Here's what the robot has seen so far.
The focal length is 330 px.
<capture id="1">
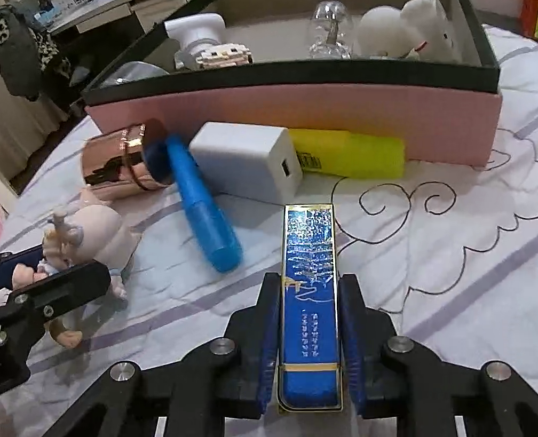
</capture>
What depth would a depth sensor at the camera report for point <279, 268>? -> Estimated at 0.149 m.
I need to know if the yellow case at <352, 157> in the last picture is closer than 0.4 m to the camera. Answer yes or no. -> yes
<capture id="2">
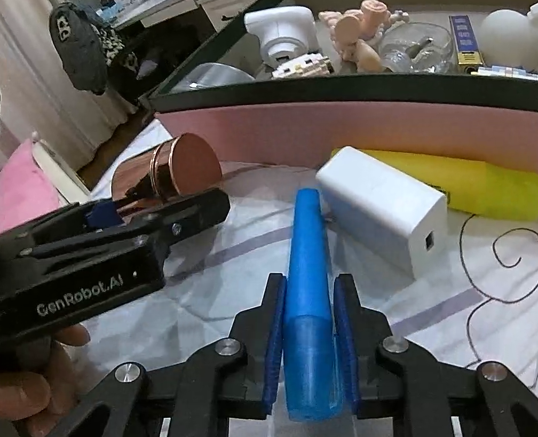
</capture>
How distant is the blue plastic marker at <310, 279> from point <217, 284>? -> approx 0.070 m
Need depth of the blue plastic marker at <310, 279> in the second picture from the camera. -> About 0.107 m from the camera.
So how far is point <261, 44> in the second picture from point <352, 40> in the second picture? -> They're about 0.099 m apart.
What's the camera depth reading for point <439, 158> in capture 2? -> It's 0.123 m away.
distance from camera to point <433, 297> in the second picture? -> I'd say 0.114 m.
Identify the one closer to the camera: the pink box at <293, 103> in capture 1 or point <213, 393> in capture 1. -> Point <213, 393> in capture 1 is in front.
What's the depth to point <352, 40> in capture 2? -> I'd estimate 0.162 m.
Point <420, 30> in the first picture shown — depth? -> 0.172 m from the camera.
